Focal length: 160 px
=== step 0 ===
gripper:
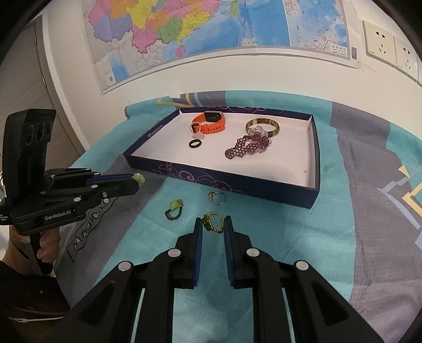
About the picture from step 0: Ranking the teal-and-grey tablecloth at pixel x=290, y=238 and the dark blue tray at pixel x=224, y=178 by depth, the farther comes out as the dark blue tray.
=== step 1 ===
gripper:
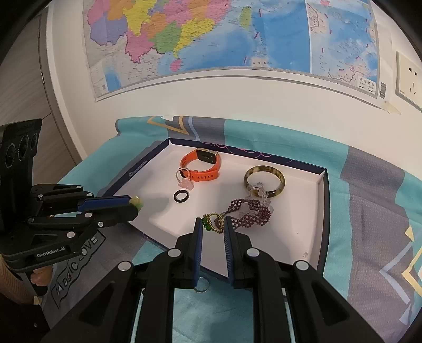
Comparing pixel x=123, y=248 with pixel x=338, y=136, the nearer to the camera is pixel x=123, y=248.
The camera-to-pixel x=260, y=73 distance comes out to 23.1 centimetres.
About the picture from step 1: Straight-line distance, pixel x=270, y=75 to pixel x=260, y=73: 1.9 centimetres.
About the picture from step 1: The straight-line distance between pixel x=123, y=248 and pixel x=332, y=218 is 28.4 centimetres.
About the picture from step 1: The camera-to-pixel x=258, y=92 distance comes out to 25.9 centimetres.
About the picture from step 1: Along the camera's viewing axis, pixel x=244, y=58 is 22.4 centimetres out.
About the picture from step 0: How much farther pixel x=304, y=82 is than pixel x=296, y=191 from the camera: 11.6 centimetres.
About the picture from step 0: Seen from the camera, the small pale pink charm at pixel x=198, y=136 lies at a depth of 28.4 centimetres.
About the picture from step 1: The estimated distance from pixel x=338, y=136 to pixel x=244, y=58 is 22.3 centimetres.
